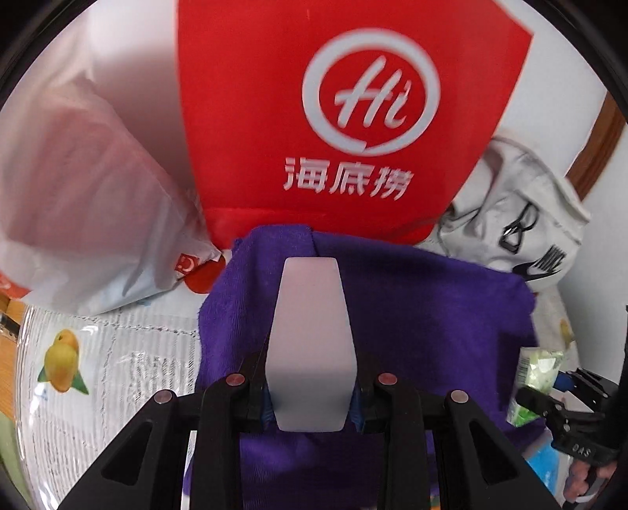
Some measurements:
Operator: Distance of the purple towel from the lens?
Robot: Its depth is about 8.4 inches.
